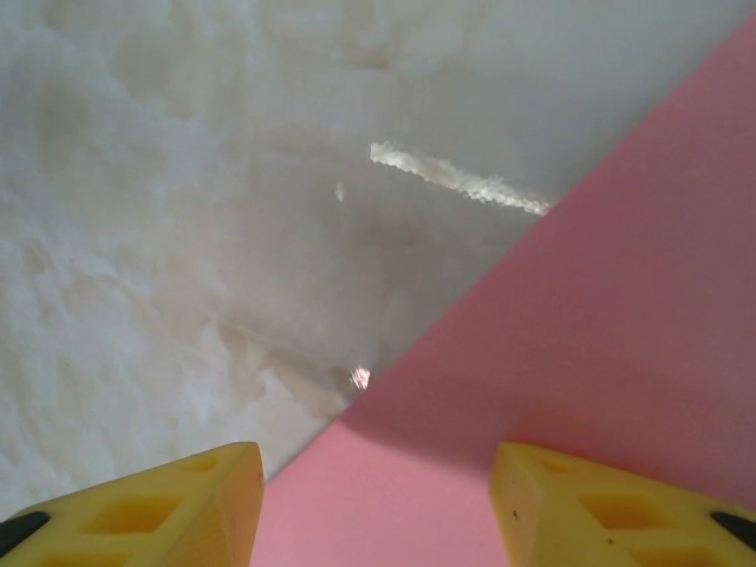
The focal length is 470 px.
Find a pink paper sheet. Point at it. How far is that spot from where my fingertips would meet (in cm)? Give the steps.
Where the fingertips would meet: at (381, 464), depth ≈ 9.3 cm
Pink paper sheet: at (603, 345), depth ≈ 7.9 cm
Forward = object depth - fingertip depth = 7.9 - 9.3 = -1.4 cm
Right of the fingertips ≈ 3.8 cm
Down from the fingertips ≈ -2.6 cm
Total distance = √(forward² + right² + down²) = √((-1.4)² + 3.8² + (-2.6)²) = 4.8 cm
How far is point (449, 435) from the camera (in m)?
0.096
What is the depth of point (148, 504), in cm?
7.1
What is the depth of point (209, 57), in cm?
11.0
